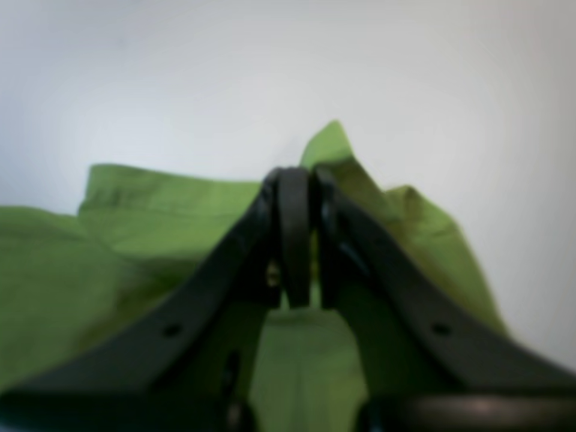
Prompt: Estimate how far from the lens point [424, 285] is.
a: 0.6 in
b: 1.3 in
c: 2.6 in
Response: c

Prompt: depth from camera for point [159, 77]
a: 7.1 in
b: 2.6 in
c: 1.6 in
d: 4.3 in
Response: a

Prompt: Could you figure out which of point [27, 410] and point [234, 24] is farther away?
a: point [27, 410]
b: point [234, 24]
Response: b

Prompt: point [559, 254] or point [178, 70] nearer to camera
a: point [178, 70]
b: point [559, 254]
Response: b

Prompt: Between point [27, 410] and point [178, 70], what's the distance?
a: 13.7 in
b: 4.9 in
c: 6.9 in
d: 9.7 in
Response: c

Prompt: What's the camera's distance to point [216, 149]?
a: 26.7 in
b: 16.9 in
c: 6.7 in
d: 10.6 in
Response: c

